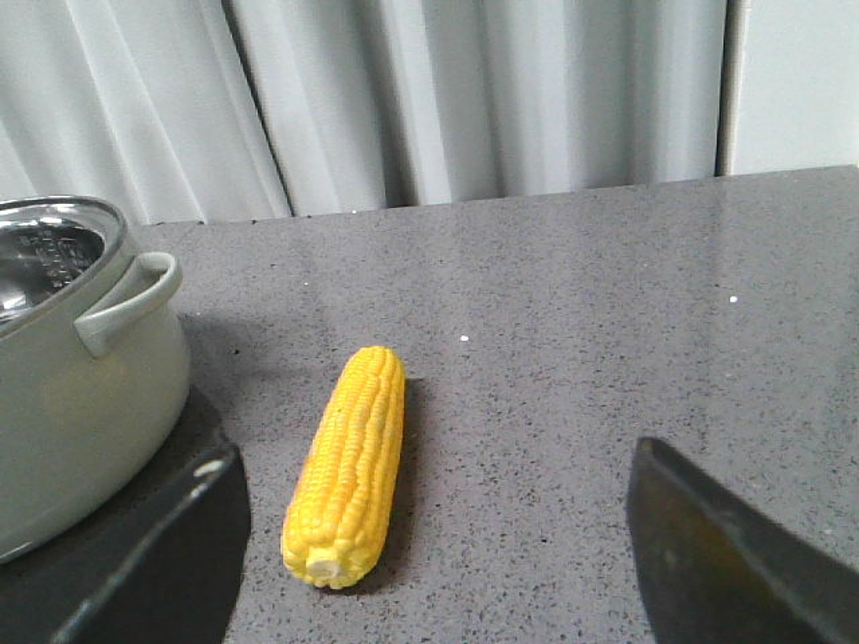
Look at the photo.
1. Is the TCP nearer the pot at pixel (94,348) or the yellow corn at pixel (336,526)?
the yellow corn
